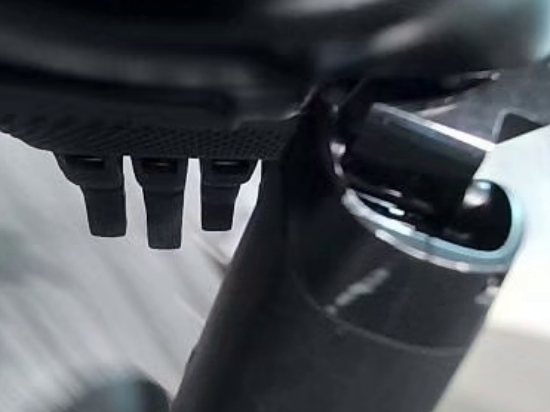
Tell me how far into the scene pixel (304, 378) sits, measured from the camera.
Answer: ~2.8 inches
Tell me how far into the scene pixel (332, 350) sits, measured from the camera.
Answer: ~2.8 inches
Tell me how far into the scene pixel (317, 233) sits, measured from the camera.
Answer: ~2.7 inches
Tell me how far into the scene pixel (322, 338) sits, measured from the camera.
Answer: ~2.8 inches
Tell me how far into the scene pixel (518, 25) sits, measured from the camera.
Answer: ~2.2 inches
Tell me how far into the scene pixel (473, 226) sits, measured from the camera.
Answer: ~2.8 inches
